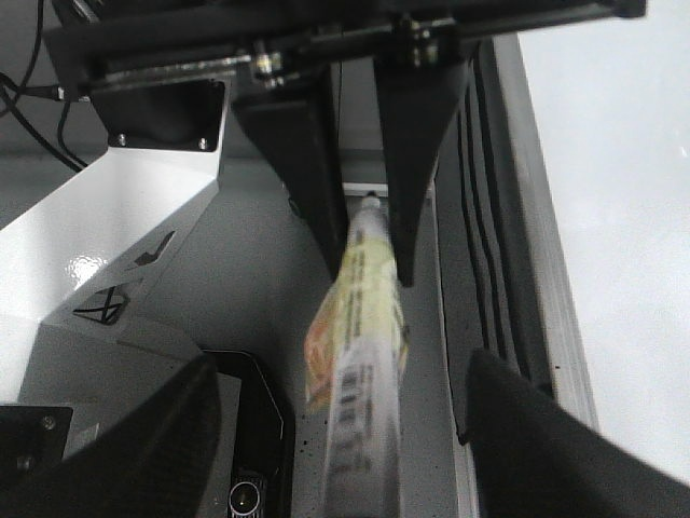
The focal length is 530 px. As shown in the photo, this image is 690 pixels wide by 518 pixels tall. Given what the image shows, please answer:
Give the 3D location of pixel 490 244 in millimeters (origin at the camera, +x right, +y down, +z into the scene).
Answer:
(132, -3, 496)

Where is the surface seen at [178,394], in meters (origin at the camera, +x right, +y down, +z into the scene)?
(-0.030, 0.026, 0.093)

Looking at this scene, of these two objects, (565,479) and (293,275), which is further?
(293,275)

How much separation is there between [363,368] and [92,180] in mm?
390

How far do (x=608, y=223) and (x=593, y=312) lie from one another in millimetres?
52

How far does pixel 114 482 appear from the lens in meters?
0.067

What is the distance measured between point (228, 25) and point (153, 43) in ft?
0.069

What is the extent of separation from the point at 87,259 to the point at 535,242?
350mm

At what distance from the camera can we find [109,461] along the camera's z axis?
0.239 ft

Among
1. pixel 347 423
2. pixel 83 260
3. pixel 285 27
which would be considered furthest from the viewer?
pixel 83 260

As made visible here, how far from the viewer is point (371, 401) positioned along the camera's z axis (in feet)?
0.345

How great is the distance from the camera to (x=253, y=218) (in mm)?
1280

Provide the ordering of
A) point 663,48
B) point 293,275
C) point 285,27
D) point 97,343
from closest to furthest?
point 285,27, point 663,48, point 97,343, point 293,275

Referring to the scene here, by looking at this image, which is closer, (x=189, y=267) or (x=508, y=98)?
(x=508, y=98)

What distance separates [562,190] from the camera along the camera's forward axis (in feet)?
1.092

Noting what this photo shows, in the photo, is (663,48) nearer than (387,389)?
No

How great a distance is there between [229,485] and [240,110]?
2.714 ft

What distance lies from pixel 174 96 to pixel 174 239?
0.133m

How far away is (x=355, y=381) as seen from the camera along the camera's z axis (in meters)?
0.111

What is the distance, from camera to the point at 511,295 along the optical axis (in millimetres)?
442

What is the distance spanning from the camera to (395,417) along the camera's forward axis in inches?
4.15

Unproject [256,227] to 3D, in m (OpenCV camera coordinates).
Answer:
(-0.224, -0.050, 1.269)

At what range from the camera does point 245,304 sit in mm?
1180
